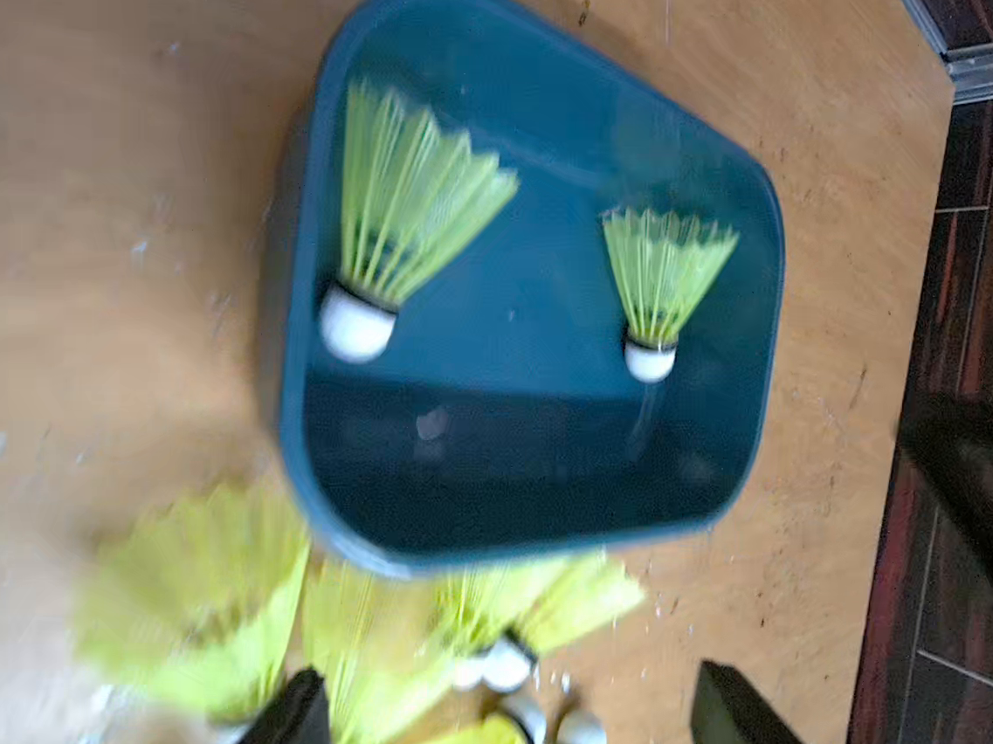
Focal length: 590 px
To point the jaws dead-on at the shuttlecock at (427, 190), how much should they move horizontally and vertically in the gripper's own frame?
left: 22 millimeters, then up: 48 millimeters
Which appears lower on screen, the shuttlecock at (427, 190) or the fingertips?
the fingertips
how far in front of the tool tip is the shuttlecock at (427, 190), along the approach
roughly 129 millimeters
